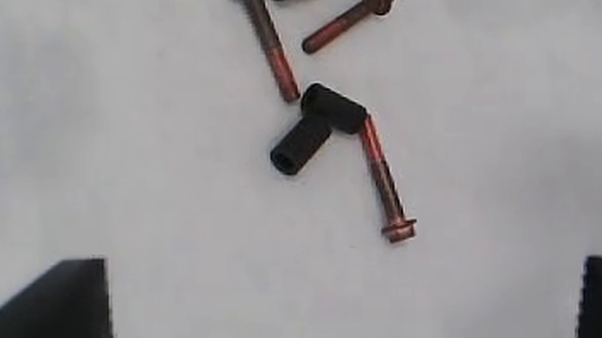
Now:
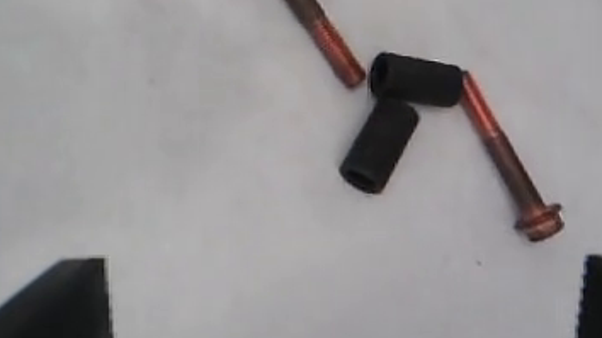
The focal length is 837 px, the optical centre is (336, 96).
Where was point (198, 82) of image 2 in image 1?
[188, 68]
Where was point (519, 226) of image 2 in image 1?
[385, 229]
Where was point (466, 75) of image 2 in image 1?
[368, 117]
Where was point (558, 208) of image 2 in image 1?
[413, 221]
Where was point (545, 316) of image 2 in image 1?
[393, 302]
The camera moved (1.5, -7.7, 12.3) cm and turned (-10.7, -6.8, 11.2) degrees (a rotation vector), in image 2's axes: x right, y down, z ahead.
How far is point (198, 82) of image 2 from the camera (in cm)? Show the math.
In image 1: (188, 68)
Lens distortion: small
With the camera's turn undone = (188, 68) rotated by (10.7, 6.8, -11.2) degrees = (268, -69)
Shift in y = -69 − 82 = -151 px
Pixels from centre = -69 − 96 = -165 px
Depth = (focal length × move down − pixels from centre × move ahead) / shift = (837 × (-7.7) − (-165) × 12.3) / (-151) = (-6444.9 − (-2029.5)) / (-151) = -4415.4 / (-151) = 29.2 cm
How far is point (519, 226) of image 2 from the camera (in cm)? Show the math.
In image 1: (385, 229)
Lens distortion: small
With the camera's turn undone = (385, 229) rotated by (10.7, 6.8, -11.2) degrees = (494, 51)
Shift in y = 51 − 226 = -175 px
Pixels from centre = 51 − 96 = -45 px
Depth = (focal length × move down − pixels from centre × move ahead) / shift = (837 × (-7.7) − (-45) × 12.3) / (-175) = (-6444.9 − (-553.5)) / (-175) = -5891.4 / (-175) = 33.7 cm
